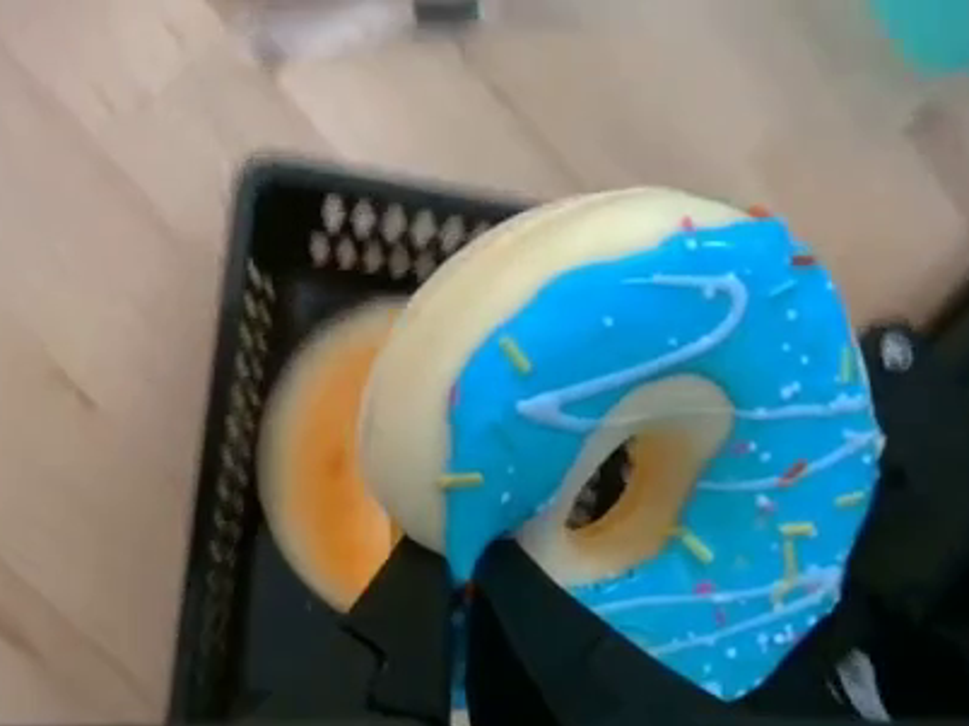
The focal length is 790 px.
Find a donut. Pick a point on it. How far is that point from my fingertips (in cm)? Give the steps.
Where the fingertips would meet: pixel (460, 562), depth ≈ 10.9 cm
Donut: pixel (632, 334), depth ≈ 9.5 cm
Forward = object depth − fingertip depth = 9.5 − 10.9 = -1.4 cm
Right of the fingertips ≈ 1.9 cm
Down from the fingertips ≈ -3.0 cm
Distance = √(forward² + right² + down²) = √((-1.4)² + 1.9² + (-3.0)²) = 3.8 cm
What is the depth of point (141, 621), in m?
0.214
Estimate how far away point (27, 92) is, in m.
0.199
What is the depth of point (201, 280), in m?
0.210
